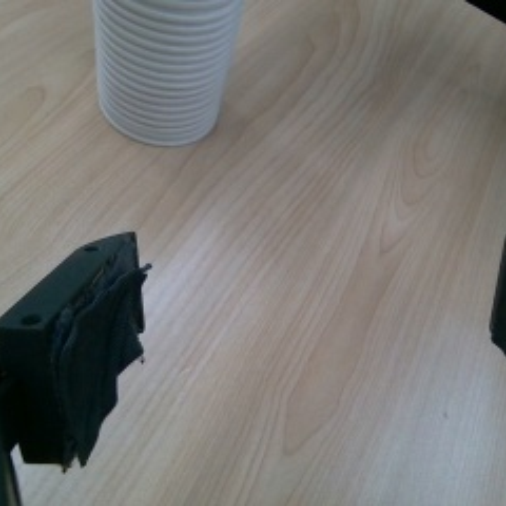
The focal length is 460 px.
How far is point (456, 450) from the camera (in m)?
0.22
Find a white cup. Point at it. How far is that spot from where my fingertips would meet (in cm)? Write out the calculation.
Where the fingertips would meet: at (312, 261), depth: about 11.2 cm
White cup: at (165, 39), depth: about 21.0 cm
Ahead = object depth - fingertip depth = 21.0 - 11.2 = 9.8 cm
Right of the fingertips: about -5.9 cm
Down from the fingertips: about -10.1 cm
Distance = sqrt(ahead^2 + right^2 + down^2) = sqrt(9.8^2 + (-5.9)^2 + (-10.1)^2) = 15.3 cm
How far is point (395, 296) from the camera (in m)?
0.26
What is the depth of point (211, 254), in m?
0.24
